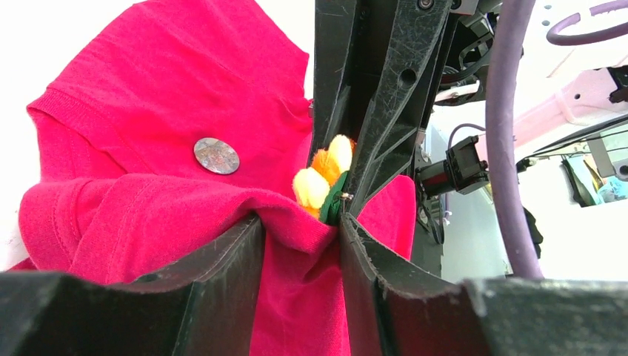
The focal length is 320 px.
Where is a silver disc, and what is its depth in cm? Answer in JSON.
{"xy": [216, 156], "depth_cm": 30.4}
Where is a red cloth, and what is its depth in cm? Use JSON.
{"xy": [188, 73], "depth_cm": 30.9}
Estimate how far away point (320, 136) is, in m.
0.161
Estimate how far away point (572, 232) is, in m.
2.174
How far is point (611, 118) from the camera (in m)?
0.384
